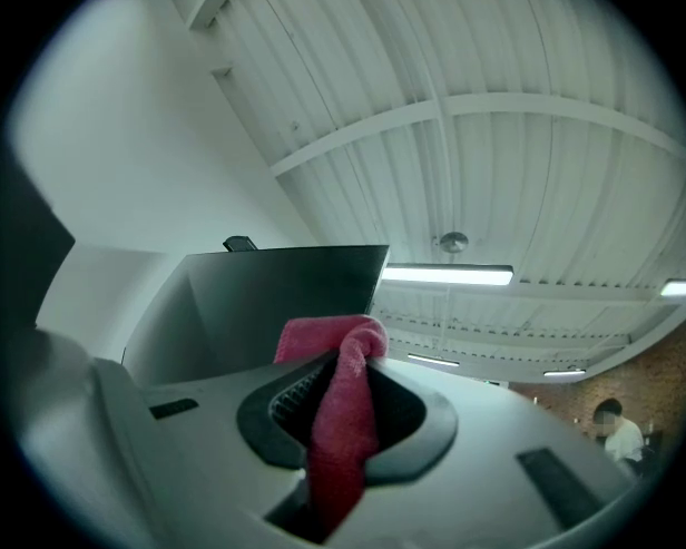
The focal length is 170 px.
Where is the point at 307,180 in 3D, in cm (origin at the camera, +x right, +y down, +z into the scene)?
(-34.5, -90.5, 148.9)

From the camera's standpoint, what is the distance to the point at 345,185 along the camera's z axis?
4.527ft

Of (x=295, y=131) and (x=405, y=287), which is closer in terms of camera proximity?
(x=295, y=131)

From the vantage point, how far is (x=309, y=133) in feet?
3.620

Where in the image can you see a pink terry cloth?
(339, 421)

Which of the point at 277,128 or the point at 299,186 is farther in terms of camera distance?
the point at 299,186

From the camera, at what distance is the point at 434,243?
1.447m

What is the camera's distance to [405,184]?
114.9 cm

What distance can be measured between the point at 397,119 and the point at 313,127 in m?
0.656

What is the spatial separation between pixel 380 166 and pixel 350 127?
0.359 m

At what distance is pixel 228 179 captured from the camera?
1.068 meters

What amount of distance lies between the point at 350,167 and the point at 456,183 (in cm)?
82.2

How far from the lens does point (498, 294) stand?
1400 mm

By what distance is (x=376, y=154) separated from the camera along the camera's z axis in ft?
3.482

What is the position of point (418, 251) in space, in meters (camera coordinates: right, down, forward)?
(0.765, -0.238, 1.612)

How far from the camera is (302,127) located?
1.080m

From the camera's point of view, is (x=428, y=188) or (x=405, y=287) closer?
(x=428, y=188)

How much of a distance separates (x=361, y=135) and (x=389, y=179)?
39.6 centimetres
